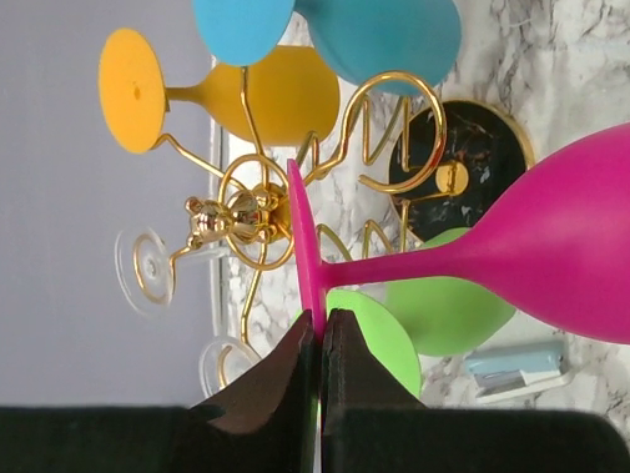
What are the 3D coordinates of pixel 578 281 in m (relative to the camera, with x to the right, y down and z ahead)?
(0.080, 0.013, 0.142)

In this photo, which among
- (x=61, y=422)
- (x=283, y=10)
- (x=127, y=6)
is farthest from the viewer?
(x=127, y=6)

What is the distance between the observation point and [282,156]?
664mm

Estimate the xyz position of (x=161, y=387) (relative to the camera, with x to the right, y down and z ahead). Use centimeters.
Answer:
(-24.1, 23.9, 77.7)

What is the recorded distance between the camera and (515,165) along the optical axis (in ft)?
1.481

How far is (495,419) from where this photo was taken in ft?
0.104

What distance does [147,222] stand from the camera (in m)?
0.708

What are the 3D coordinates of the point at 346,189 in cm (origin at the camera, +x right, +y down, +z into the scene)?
(3.9, -5.8, 60.5)

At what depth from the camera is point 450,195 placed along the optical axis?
495 mm

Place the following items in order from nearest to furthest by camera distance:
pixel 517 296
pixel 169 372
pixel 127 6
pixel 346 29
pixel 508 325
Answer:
pixel 517 296 → pixel 346 29 → pixel 508 325 → pixel 127 6 → pixel 169 372

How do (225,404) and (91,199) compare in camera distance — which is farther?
(91,199)

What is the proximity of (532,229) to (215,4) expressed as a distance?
203 mm

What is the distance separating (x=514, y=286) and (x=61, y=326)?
2.069 feet

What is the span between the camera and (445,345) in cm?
29.1

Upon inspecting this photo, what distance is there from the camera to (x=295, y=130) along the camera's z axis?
1.351 ft

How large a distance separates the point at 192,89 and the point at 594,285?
0.983 feet

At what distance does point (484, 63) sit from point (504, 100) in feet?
0.140

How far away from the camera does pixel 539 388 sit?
1.500 feet

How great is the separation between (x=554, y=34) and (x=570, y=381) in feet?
1.056

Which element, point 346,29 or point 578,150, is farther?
point 346,29

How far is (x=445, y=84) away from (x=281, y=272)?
342 mm

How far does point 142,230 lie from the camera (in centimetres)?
70.3

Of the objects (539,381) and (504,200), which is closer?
(504,200)
